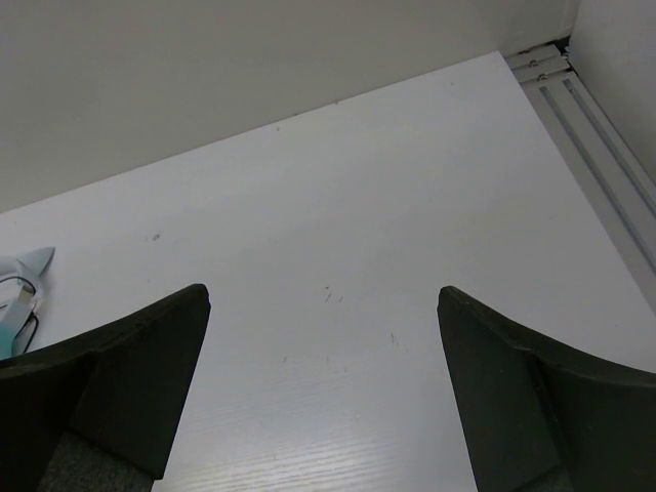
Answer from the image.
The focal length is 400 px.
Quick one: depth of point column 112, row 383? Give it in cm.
8.7 cm
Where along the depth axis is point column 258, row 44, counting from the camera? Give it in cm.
48.9 cm
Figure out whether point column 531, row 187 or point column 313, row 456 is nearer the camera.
Point column 313, row 456
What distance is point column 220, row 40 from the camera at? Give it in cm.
47.7 cm
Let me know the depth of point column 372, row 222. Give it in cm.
47.5 cm
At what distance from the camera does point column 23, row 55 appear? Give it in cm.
45.7 cm
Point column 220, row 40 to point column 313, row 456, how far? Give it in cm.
46.9 cm
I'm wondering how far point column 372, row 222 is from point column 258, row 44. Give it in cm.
25.9 cm
